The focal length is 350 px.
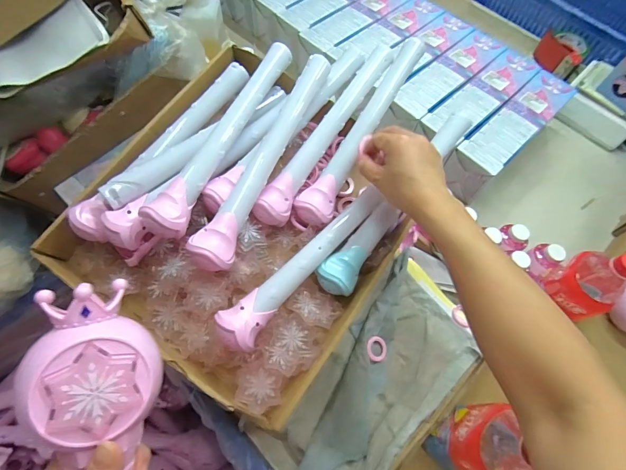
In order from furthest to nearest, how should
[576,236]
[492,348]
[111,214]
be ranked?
[576,236] > [111,214] > [492,348]

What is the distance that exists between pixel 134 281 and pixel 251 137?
9.72 inches

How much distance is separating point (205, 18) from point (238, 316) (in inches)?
25.81

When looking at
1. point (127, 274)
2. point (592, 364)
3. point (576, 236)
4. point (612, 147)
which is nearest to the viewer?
point (592, 364)

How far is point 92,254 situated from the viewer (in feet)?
1.589

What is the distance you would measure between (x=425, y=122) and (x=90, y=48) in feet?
1.851

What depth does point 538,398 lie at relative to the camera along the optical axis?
0.265 m

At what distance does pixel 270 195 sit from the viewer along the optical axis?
1.454ft

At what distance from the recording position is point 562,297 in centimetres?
53.3

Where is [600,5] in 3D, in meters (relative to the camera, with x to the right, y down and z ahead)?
(0.894, -0.713, 1.100)

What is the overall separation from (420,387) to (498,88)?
2.072 feet

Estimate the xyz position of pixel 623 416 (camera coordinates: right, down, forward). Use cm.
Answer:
(20.4, 11.9, 23.2)

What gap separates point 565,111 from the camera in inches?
33.77

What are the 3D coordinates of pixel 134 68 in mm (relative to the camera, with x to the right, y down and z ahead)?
(-280, -261, 555)

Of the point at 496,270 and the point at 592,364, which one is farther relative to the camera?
the point at 496,270

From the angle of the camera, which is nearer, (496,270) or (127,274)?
(496,270)

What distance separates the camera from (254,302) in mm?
391

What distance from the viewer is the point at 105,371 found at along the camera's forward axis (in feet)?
0.759

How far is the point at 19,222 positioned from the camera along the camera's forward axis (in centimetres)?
55.0

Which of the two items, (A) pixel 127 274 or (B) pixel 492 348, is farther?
(A) pixel 127 274

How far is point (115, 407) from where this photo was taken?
0.760 feet

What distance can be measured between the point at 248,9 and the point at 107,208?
0.745 m

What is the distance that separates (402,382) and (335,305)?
18.9 centimetres
